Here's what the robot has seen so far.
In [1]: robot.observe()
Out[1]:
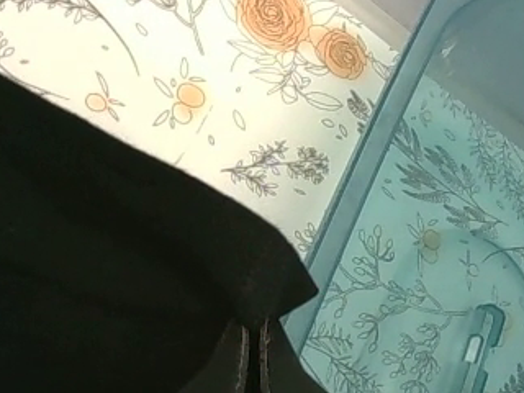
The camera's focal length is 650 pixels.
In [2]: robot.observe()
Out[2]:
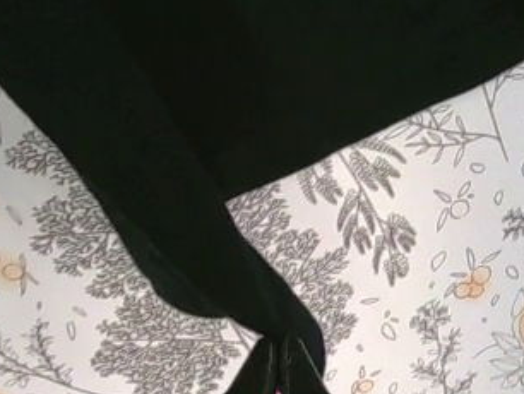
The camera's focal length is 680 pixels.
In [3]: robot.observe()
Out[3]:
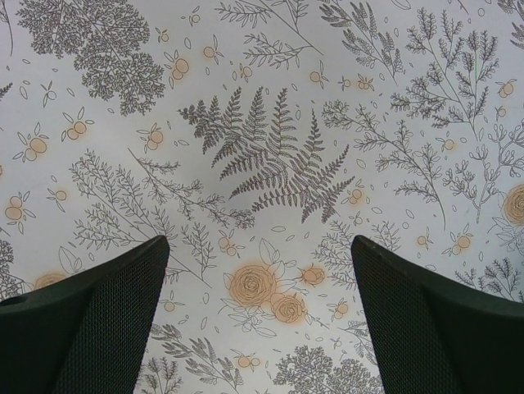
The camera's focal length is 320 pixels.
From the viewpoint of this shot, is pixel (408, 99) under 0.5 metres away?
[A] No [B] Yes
B
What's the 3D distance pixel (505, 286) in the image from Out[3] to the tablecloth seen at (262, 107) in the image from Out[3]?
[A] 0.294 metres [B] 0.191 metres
A
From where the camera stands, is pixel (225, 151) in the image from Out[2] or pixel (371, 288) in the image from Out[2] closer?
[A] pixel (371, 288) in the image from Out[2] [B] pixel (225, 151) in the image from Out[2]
B
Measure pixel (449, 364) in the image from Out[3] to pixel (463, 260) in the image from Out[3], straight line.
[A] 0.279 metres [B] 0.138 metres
A
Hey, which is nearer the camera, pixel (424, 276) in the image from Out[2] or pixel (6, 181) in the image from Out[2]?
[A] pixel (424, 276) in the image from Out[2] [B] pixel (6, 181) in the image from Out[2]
B
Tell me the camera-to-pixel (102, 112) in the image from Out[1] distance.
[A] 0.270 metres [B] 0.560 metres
A
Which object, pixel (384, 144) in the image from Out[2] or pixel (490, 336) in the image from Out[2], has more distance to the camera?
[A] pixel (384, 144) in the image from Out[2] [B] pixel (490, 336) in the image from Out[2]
B
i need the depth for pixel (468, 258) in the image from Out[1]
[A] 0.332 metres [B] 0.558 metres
A
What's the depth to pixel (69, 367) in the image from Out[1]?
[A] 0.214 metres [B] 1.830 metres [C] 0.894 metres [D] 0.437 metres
A
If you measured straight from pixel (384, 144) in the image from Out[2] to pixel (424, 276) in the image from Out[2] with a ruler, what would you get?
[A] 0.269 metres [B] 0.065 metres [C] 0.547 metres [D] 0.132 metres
B
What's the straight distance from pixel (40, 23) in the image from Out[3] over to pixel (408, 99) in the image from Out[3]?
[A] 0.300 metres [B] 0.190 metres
A
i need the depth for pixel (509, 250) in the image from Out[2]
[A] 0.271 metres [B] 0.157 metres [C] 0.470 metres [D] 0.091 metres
A
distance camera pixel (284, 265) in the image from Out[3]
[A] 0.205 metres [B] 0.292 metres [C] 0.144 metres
B
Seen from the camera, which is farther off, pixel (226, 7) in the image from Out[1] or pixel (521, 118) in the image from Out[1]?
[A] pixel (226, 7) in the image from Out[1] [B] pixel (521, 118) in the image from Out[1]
B
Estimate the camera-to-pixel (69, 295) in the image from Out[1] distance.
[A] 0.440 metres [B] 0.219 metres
B
